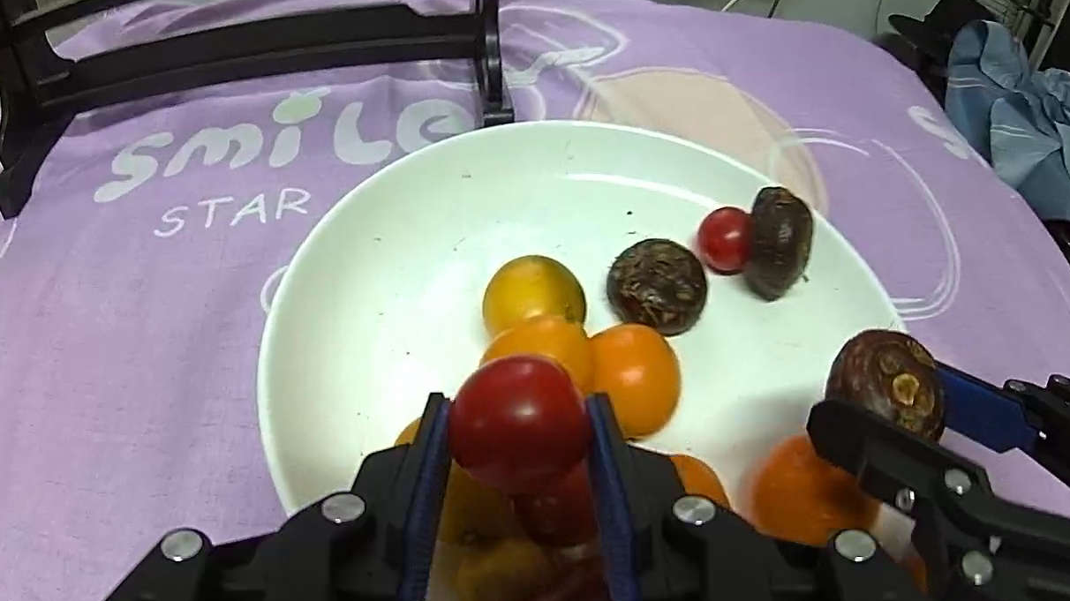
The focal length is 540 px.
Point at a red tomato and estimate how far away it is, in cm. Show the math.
Location: (517, 427)
Opposite edges: (448, 424), (588, 424)
Span in the image = 588 - 448 = 140 px
Physical span ≈ 2.8 cm
Depth = focal length · physical span / span in the image = 540 · 2.8 / 140 = 10.8 cm
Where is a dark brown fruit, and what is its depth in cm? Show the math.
Location: (655, 280)
Opposite edges: (610, 267), (705, 302)
Span in the image = √((705 - 610)² + (302 - 267)²) = 101 px
Physical span ≈ 4.1 cm
Depth = focal length · physical span / span in the image = 540 · 4.1 / 101 = 21.9 cm
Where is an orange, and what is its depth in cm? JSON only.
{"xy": [636, 364], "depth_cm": 16.8}
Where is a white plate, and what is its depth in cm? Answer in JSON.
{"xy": [375, 311], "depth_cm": 21.1}
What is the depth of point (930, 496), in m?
0.083
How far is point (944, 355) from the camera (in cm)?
20.9
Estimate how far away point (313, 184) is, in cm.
25.8
